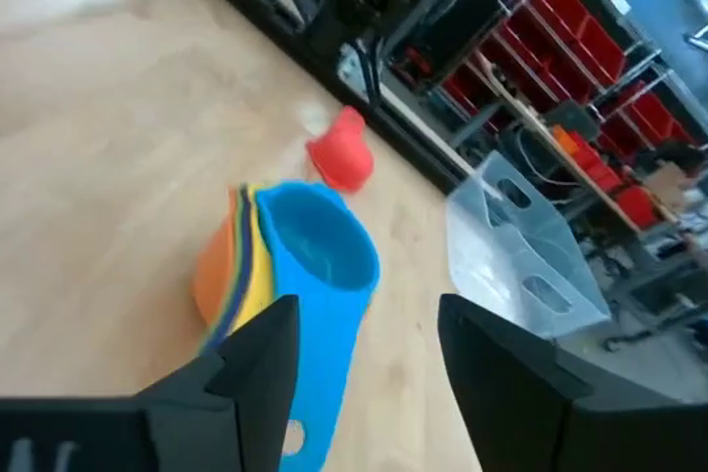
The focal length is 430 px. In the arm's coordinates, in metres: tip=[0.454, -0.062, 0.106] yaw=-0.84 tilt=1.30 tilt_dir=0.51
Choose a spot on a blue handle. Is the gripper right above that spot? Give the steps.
Blue handle: at (315, 380)
Going straight down, the gripper lands at: (181, 451)
Gap right in the image ≈ 0.023 m
Gap up in the image ≈ 0.014 m
Image right, in the arm's axes = (cos(yaw), sin(yaw)) = (cos(-0.84), sin(-0.84)) = (0.667, -0.745)
Image up, in the arm's axes = (-sin(yaw), cos(yaw)) = (0.745, 0.667)
Move = gap right · image right + gap up · image up = 0.023 · (0.667, -0.745) + 0.014 · (0.745, 0.667) = (0.026, -0.008) m
New position = tip + move = (0.454, -0.062) + (0.026, -0.008) = (0.480, -0.070) m
Length of the move = √(0.026² + (-0.008)²) = 0.027 m
Lined up (within 0.02 m)? 0.027 ≥ 0.02, so no
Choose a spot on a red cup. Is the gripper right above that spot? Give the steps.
Red cup: at (342, 155)
Going straight down, the gripper lands at: (181, 451)
Gap right in the image ≈ 0.061 m
Gap up in the image ≈ 0.249 m
Image right, in the arm's axes = (cos(yaw), sin(yaw)) = (cos(-0.84), sin(-0.84)) = (0.667, -0.745)
Image up, in the arm's axes = (-sin(yaw), cos(yaw)) = (0.745, 0.667)
Move = gap right · image right + gap up · image up = 0.061 · (0.667, -0.745) + 0.249 · (0.745, 0.667) = (0.226, 0.121) m
New position = tip + move = (0.454, -0.062) + (0.226, 0.121) = (0.680, 0.059) m
Length of the move = √(0.226² + 0.121²) = 0.256 m
Lined up (within 0.02 m)? 0.256 ≥ 0.02, so no
